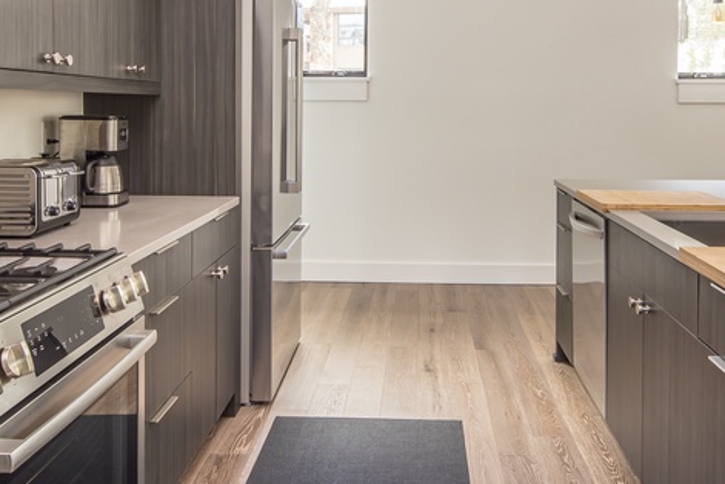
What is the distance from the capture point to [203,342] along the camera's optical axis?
11.8 ft

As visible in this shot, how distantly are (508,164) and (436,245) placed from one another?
2.42 ft

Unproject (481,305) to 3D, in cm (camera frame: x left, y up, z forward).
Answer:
(-71, -38, 676)

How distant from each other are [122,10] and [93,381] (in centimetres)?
191

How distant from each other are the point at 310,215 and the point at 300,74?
9.99 feet

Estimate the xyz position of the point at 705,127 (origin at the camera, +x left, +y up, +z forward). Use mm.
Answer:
(-2290, 763, 7494)

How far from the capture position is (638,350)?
3.22 metres

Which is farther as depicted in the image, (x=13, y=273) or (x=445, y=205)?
(x=445, y=205)

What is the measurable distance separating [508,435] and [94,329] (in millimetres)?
2210

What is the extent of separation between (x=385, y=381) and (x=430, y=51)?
11.0 feet

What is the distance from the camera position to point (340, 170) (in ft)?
25.2

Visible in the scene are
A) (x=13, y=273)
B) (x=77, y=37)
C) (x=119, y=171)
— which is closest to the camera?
(x=13, y=273)

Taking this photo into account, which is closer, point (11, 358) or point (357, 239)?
point (11, 358)

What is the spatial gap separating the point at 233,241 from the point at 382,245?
145 inches

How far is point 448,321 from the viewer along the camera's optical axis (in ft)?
20.4

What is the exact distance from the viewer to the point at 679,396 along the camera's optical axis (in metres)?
2.66

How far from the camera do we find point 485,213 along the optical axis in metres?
7.66

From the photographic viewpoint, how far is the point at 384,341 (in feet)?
18.6

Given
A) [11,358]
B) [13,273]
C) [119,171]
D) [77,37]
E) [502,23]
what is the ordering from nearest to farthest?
[11,358], [13,273], [77,37], [119,171], [502,23]

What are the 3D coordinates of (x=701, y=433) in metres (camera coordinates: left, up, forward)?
(-0.74, -0.42, 2.42)

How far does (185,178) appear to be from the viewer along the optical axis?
4161mm

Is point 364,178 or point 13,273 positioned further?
point 364,178

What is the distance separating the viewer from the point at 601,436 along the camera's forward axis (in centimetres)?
392
